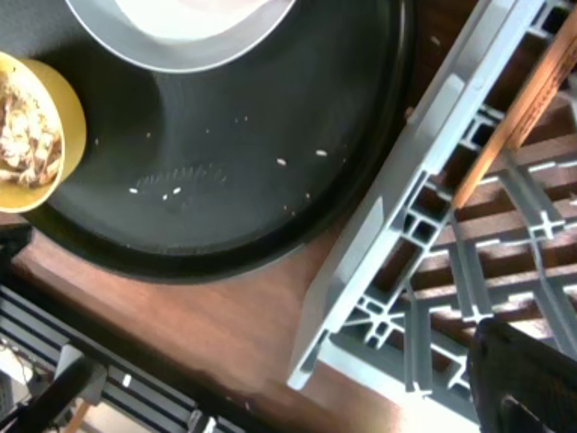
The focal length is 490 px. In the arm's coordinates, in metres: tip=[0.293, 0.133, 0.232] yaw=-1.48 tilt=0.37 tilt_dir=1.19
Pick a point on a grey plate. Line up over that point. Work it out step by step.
Grey plate: at (193, 56)
Going straight down, the gripper lands at: (348, 124)
Offset right in the picture ≈ -0.103 m
Offset up in the picture ≈ 0.040 m
Picture right, in the arm's axes = (cos(yaw), sin(yaw)) = (cos(-1.48), sin(-1.48)) = (0.091, -0.996)
Picture up, in the arm's axes = (-sin(yaw), cos(yaw)) = (0.996, 0.091)
Move = offset right * picture right + offset up * picture up = -0.103 * (0.091, -0.996) + 0.040 * (0.996, 0.091) = (0.030, 0.106) m
Goal = tip + move = (0.293, 0.133) + (0.030, 0.106) = (0.323, 0.239) m
Distance to move = sqrt(0.030^2 + 0.106^2) = 0.110 m
Lined up to begin with (within 0.02 m)? 0.110 >= 0.02, so no
